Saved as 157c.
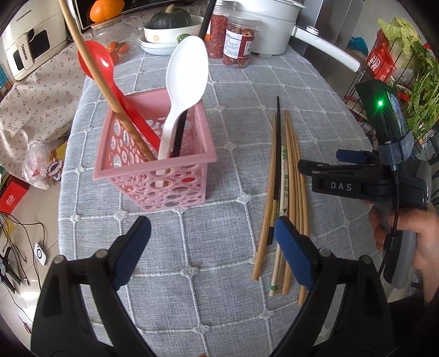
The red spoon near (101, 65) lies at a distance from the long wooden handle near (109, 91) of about 0.9 in.
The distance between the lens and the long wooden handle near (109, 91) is 3.9 in.
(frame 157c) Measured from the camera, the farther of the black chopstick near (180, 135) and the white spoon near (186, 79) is the black chopstick.
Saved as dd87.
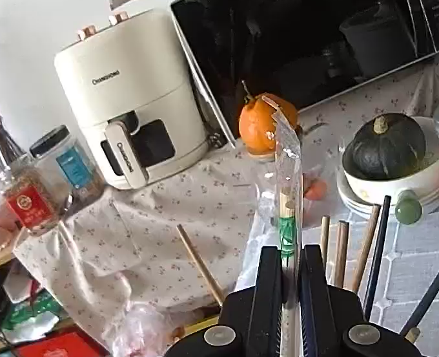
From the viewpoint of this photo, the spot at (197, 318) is 30.7 in away.
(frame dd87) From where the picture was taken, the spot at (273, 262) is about 4.3 in away.
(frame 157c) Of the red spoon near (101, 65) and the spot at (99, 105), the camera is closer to the red spoon near (101, 65).
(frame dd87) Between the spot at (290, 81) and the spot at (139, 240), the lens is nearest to the spot at (290, 81).
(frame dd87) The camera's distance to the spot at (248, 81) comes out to 23.5 in.
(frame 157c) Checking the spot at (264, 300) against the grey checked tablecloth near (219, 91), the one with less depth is the spot at (264, 300).
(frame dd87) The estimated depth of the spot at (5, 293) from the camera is 37.2 in.
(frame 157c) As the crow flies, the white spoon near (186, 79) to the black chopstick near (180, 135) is 1.8 in.
